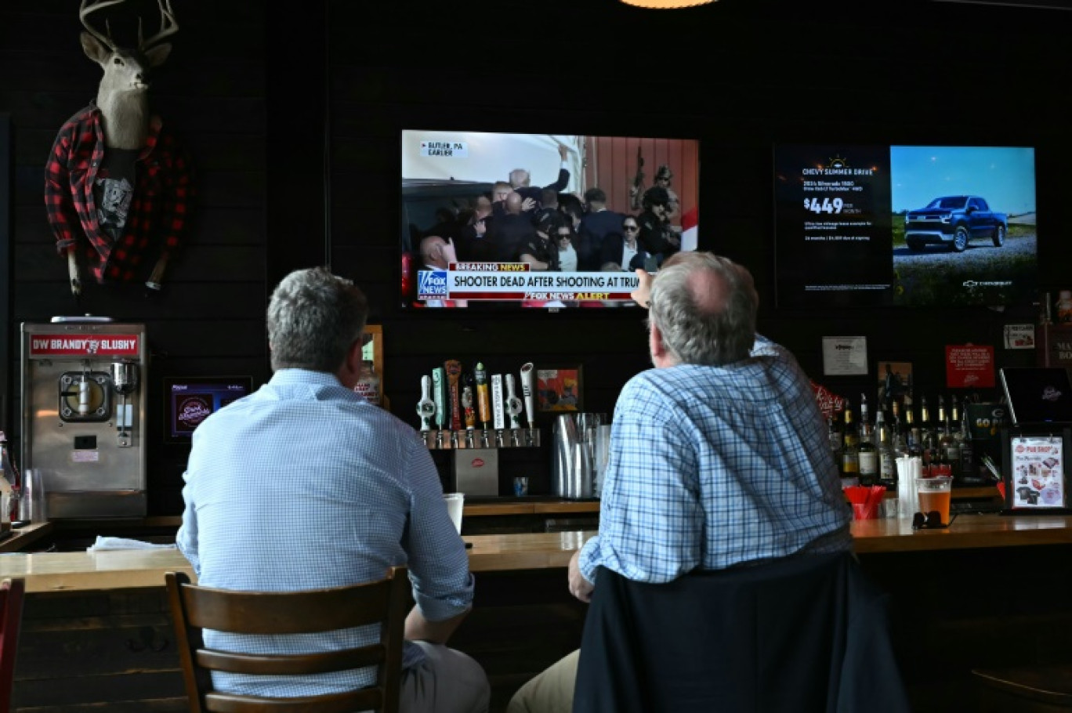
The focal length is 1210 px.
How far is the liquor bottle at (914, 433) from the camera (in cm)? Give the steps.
Opposite edges: (911, 404), (914, 456)
Physical size ≈ 23.9 cm
Size in the image = √((914 − 911)² + (456 − 404)²) = 52 px
Distance = focal length × physical size ÷ size in the image = 1210 × 23.9 ÷ 52 = 556.1 cm
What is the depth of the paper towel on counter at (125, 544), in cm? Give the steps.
Opposite edges: (87, 548), (175, 545)
Physical size ≈ 21.7 cm
Size in the image = √((175 − 87)² + (548 − 545)²) = 88 px
Distance = focal length × physical size ÷ size in the image = 1210 × 21.7 ÷ 88 = 298.4 cm
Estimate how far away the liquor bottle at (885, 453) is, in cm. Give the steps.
Opposite edges: (882, 410), (888, 486)
Physical size ≈ 32.2 cm
Size in the image = √((888 − 882)² + (486 − 410)²) = 76 px
Distance = focal length × physical size ÷ size in the image = 1210 × 32.2 ÷ 76 = 512.7 cm
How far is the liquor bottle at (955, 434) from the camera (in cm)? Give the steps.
Opposite edges: (956, 396), (955, 472)
Physical size ≈ 34.6 cm
Size in the image = √((956 − 955)² + (472 − 396)²) = 76 px
Distance = focal length × physical size ÷ size in the image = 1210 × 34.6 ÷ 76 = 550.9 cm
